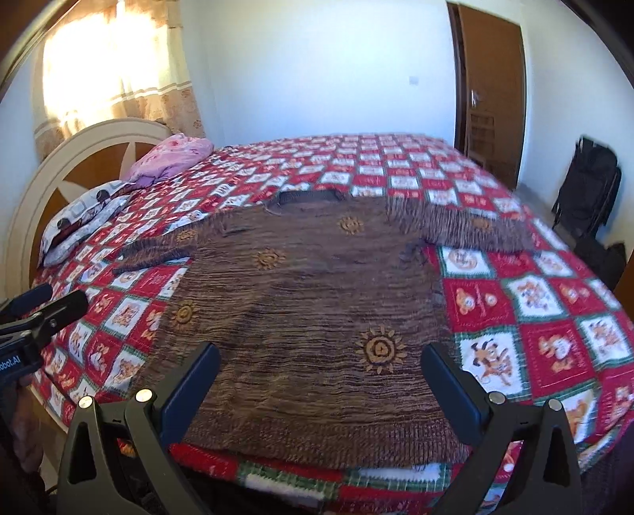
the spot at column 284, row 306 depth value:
313 mm
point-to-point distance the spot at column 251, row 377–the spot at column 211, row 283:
178 mm
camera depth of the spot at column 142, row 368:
253 mm
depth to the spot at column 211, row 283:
359 mm
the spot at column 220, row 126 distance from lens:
2143 mm
